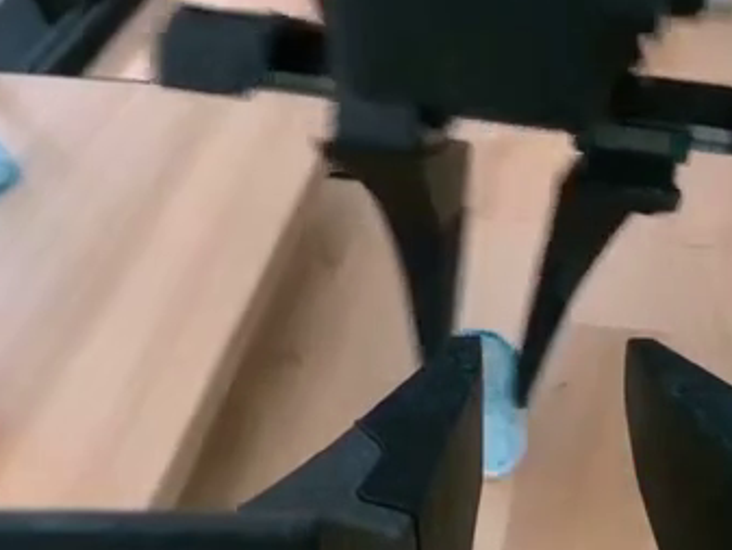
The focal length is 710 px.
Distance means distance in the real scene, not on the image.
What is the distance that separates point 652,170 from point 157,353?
17.4cm

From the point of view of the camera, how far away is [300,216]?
28.3 cm

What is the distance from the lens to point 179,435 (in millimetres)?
229

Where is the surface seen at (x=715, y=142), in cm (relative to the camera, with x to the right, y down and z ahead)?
(7.8, -3.0, 14.6)

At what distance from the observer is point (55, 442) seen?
0.782 ft

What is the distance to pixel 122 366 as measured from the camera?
0.251 metres

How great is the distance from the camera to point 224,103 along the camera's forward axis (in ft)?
1.080

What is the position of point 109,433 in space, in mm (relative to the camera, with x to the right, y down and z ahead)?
(-78, 49, 235)

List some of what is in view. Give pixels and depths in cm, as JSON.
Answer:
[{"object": "bottle", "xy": [498, 411], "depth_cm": 20.2}]

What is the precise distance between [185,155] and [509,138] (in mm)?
150

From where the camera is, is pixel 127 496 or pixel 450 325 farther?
pixel 127 496

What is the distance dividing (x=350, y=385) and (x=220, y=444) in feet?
0.171

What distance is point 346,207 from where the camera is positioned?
1.104 feet

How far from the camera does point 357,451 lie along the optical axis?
7.2cm

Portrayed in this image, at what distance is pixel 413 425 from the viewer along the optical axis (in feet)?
0.251

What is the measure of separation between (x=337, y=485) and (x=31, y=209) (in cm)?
28.3

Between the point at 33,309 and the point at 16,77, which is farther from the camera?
the point at 16,77

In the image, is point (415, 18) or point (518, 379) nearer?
point (415, 18)
